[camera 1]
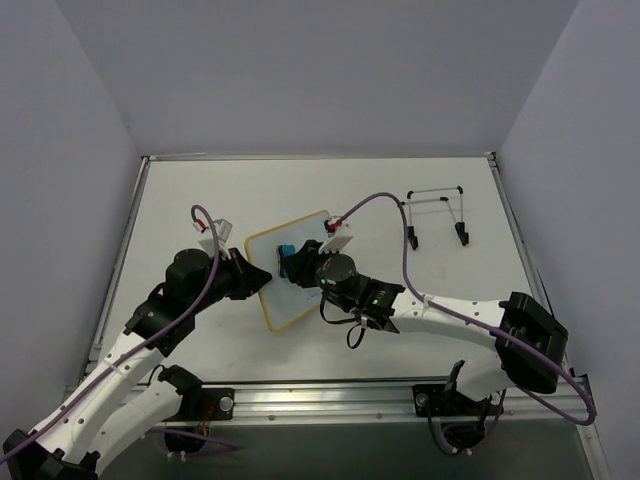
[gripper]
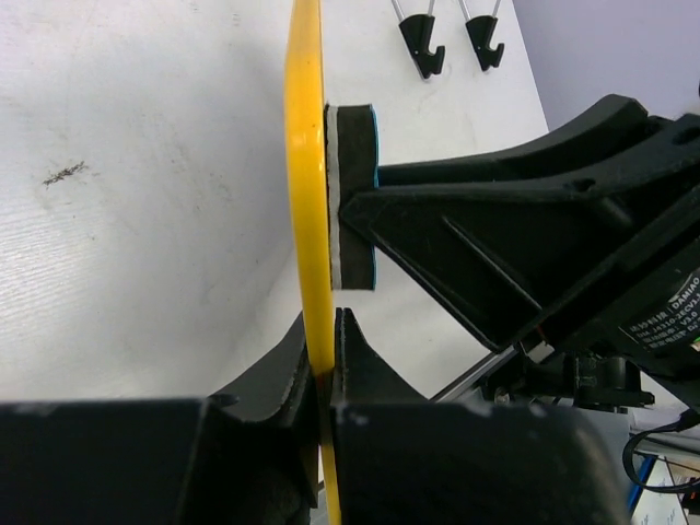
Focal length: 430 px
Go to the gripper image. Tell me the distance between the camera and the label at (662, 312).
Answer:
~161 mm.
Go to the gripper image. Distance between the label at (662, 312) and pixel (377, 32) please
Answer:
~437 mm.
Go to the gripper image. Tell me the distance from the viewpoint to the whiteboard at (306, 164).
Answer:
~68 mm.
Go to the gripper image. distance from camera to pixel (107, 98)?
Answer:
~301 mm.
